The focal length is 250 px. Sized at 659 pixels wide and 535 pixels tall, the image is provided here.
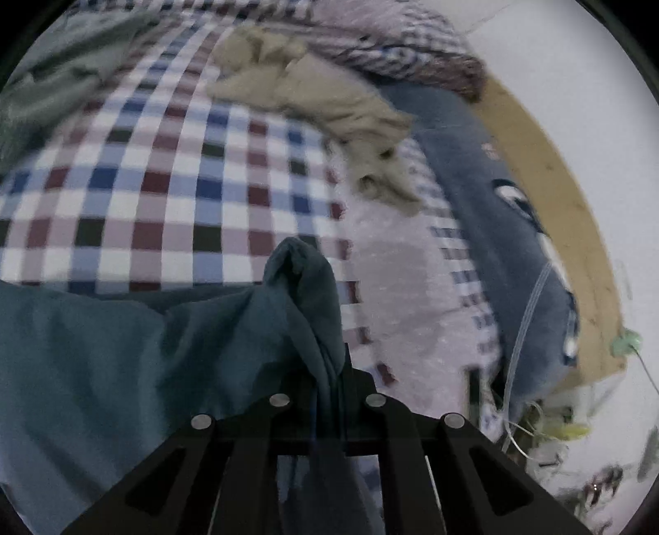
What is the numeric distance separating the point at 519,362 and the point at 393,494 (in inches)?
19.51

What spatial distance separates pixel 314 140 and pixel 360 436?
328 millimetres

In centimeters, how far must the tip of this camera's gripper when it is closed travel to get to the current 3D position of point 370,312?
14.3

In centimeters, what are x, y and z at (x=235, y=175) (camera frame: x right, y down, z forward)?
(-8.6, -10.5, 21.6)

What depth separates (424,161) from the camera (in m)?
0.538

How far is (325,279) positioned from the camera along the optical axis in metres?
0.116

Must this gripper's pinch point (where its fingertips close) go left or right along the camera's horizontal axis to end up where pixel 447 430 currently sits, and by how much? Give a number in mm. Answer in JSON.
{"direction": "right", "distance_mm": 37}

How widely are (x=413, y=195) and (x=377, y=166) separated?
3.44 inches

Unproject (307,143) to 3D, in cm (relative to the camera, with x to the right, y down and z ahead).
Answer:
(-2.2, -18.0, 28.5)

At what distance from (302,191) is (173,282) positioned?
16.7 centimetres

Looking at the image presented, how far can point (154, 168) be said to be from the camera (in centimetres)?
16.2

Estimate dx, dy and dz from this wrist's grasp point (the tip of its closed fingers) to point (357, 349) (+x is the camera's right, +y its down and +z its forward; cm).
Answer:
(3.1, 2.5, 9.9)

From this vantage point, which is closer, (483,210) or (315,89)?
(315,89)

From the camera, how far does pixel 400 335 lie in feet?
0.880

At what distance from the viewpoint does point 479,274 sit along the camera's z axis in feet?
1.512

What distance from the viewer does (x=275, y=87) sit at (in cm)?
24.8

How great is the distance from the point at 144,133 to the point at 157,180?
0.061 m

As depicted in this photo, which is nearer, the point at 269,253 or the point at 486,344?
the point at 269,253

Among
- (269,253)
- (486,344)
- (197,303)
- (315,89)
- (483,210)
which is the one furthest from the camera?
(483,210)

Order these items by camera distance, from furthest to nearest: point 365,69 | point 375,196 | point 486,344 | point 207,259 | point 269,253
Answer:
point 365,69
point 486,344
point 375,196
point 269,253
point 207,259

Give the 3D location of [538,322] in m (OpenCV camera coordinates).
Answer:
(0.406, 0.071, 0.350)

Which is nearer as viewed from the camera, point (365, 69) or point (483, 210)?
point (483, 210)

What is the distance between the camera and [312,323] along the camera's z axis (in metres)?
0.106

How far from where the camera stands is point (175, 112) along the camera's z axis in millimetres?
183

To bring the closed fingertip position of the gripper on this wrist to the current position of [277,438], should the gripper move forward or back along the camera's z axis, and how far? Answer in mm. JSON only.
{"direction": "back", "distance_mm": 66}

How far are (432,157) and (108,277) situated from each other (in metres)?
0.668

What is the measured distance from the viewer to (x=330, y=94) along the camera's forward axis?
0.258 m
